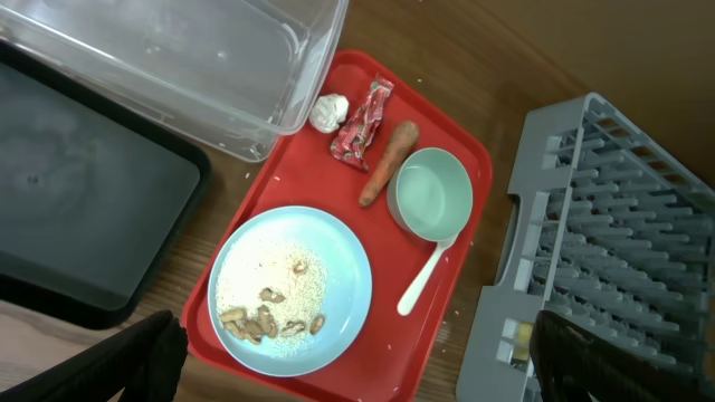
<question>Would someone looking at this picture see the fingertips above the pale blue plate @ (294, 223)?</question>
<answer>no</answer>
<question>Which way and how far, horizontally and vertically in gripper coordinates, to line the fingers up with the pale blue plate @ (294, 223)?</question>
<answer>7.3 centimetres to the left / 13.3 centimetres down</answer>
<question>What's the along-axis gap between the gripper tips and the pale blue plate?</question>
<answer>29.1 centimetres</answer>
